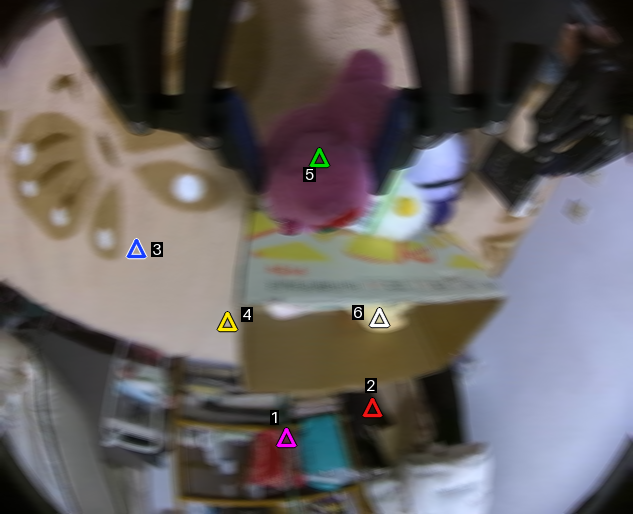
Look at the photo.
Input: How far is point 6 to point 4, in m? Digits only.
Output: 0.20
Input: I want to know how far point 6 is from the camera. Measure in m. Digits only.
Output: 0.26
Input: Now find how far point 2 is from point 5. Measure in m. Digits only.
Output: 1.17
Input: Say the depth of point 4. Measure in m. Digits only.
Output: 0.31
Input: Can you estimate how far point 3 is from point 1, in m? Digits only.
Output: 0.84
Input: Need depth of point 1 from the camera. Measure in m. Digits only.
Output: 0.69
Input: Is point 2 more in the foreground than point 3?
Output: No.
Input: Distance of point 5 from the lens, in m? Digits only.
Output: 0.10
